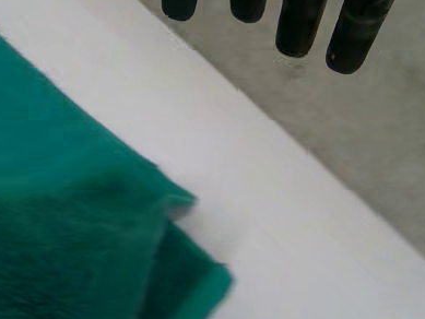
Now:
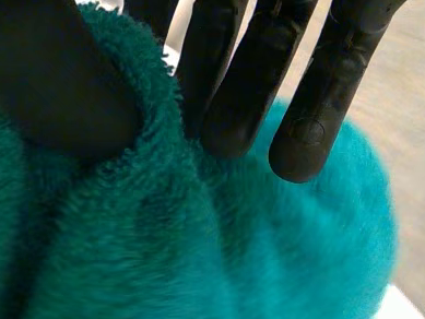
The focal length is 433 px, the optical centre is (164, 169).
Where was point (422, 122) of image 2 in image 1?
out of view
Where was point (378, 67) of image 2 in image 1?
out of view
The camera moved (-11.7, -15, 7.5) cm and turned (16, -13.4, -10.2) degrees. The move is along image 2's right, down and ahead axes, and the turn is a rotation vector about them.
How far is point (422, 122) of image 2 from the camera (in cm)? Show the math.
In image 1: out of view, so can't triangulate
Depth by eye ≈ 58.0 cm
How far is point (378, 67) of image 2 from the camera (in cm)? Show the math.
In image 1: out of view, so can't triangulate
Depth by eye ≈ 62.6 cm
